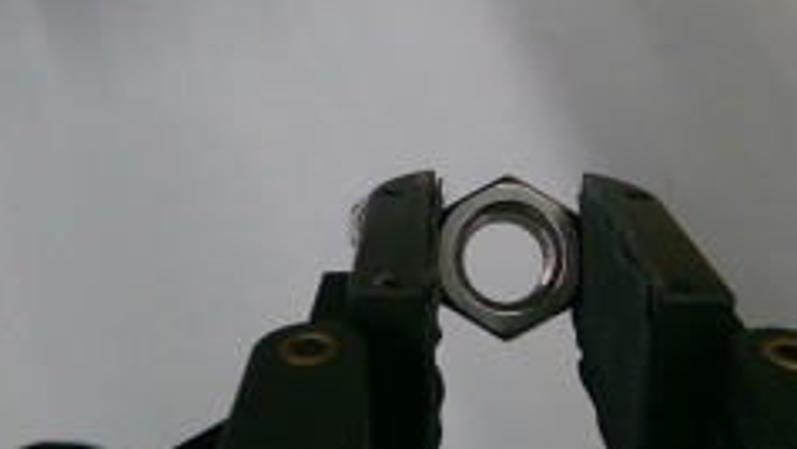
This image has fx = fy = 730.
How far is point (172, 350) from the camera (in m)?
0.238
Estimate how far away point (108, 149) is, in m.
0.266
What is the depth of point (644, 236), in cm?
8.4
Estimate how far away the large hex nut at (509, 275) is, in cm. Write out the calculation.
True size ~ 2.2 cm
Edges: (509, 179), (509, 336)
Apparent size = 336 - 179 = 157 px
Distance from the camera = focal length * true size / apparent size = 730 * 2.2 / 157 = 10.2 cm
